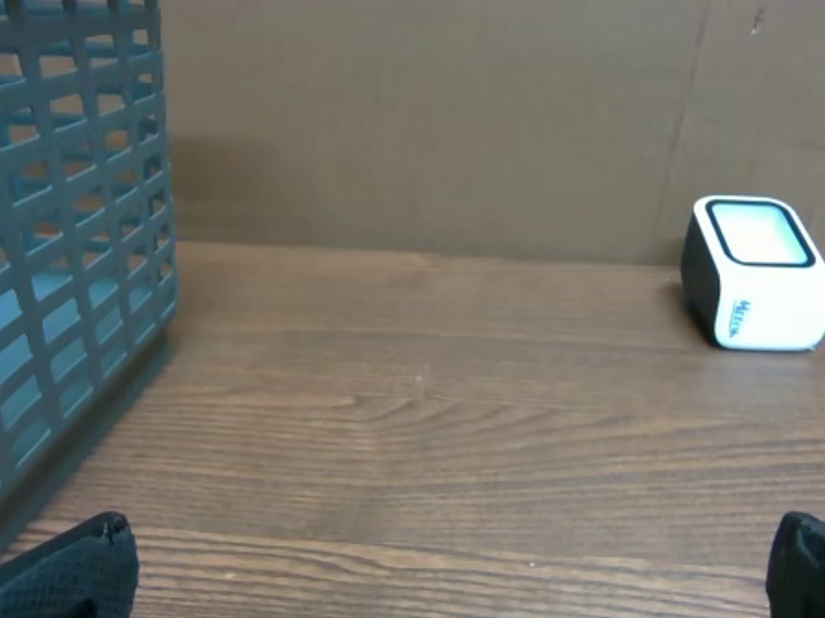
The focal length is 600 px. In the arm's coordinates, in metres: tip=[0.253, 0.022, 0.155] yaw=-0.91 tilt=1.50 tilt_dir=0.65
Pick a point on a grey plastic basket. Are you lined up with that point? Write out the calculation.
Grey plastic basket: pixel (11, 218)
Where the gripper would land if lowered vertically: below the image
Offset right in the image ≈ -0.181 m
Offset up in the image ≈ 0.176 m
Image right, in the arm's axes = (cos(yaw), sin(yaw)) = (cos(-0.91), sin(-0.91)) = (0.614, -0.790)
Image up, in the arm's axes = (-sin(yaw), cos(yaw)) = (0.790, 0.614)
Move = offset right × image right + offset up × image up = -0.181 × (0.614, -0.790) + 0.176 × (0.790, 0.614) = (0.028, 0.251) m
Target = tip + move = (0.253, 0.022) + (0.028, 0.251) = (0.281, 0.273) m
Length of the move = √(0.028² + 0.251²) = 0.253 m
Lined up (within 0.02 m)? 0.253 ≥ 0.02, so no
